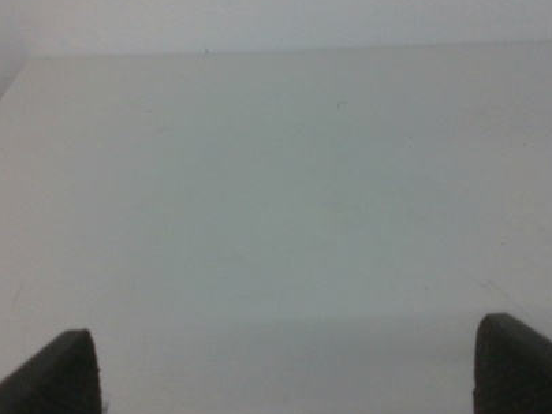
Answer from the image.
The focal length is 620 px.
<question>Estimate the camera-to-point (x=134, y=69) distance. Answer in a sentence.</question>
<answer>Along the camera's viewing axis, point (x=134, y=69) is 23 inches out.</answer>
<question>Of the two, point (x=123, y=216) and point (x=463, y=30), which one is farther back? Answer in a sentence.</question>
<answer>Of point (x=123, y=216) and point (x=463, y=30), the one with the larger depth is point (x=463, y=30).</answer>
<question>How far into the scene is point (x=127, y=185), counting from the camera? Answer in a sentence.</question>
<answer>Point (x=127, y=185) lies at roughly 16 inches from the camera.</answer>
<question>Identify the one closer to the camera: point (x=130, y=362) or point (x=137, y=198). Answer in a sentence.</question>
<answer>The nearer to the camera, of point (x=130, y=362) and point (x=137, y=198), is point (x=130, y=362).</answer>
